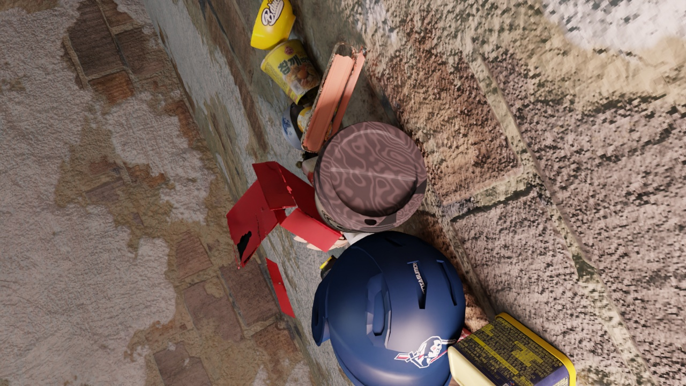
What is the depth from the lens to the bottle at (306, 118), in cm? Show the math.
Edge pixels: (300, 111), (325, 137)
Actual size parallel to the image plane ≈ 7.6 cm
Apparent size = sqrt((325 - 300)^2 + (137 - 111)^2) = 36 px
Focal length ≈ 490 px
Depth = focal length * actual size / apparent size = 490 * 7.6 / 36 = 103.4 cm
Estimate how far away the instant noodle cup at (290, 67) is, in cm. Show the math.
Edge pixels: (269, 51), (314, 97)
Actual size parallel to the image plane ≈ 13.1 cm
Apparent size = sqrt((314 - 269)^2 + (97 - 51)^2) = 64 px
Depth = focal length * actual size / apparent size = 490 * 13.1 / 64 = 100.3 cm
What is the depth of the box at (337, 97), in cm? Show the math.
Edge pixels: (352, 46), (312, 152)
Actual size parallel to the image plane ≈ 18.4 cm
Apparent size = sqrt((352 - 312)^2 + (152 - 46)^2) = 113 px
Depth = focal length * actual size / apparent size = 490 * 18.4 / 113 = 79.8 cm
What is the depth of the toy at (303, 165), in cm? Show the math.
Edge pixels: (315, 153), (309, 181)
Actual size parallel to the image plane ≈ 7.0 cm
Apparent size = sqrt((315 - 309)^2 + (181 - 153)^2) = 29 px
Depth = focal length * actual size / apparent size = 490 * 7.0 / 29 = 118.3 cm
